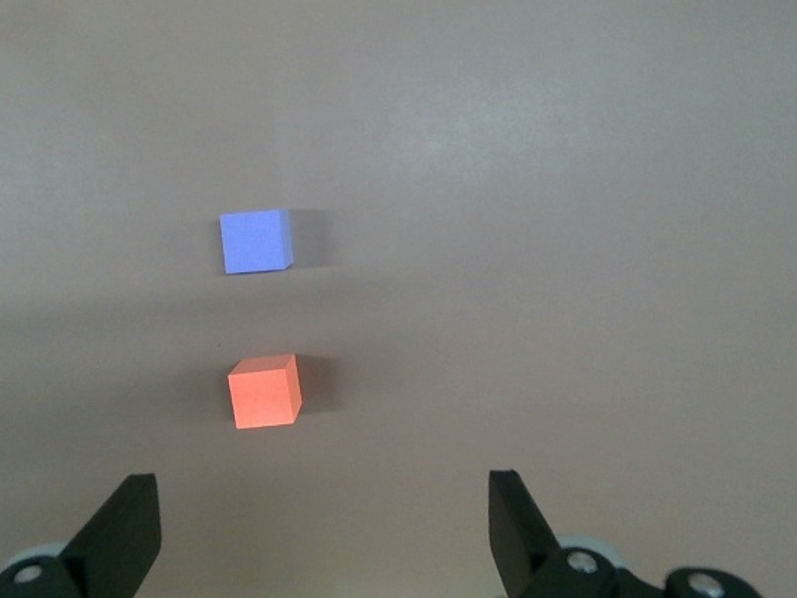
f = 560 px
Laterally, the orange block near <263, 382> lies away from the gripper tips by 88mm left.
Measured from the fingertips, the blue block near <257, 238> is 415mm away.
The forward distance from the fingertips along the gripper's pointing direction to the orange block near <263, 382> is 416mm.
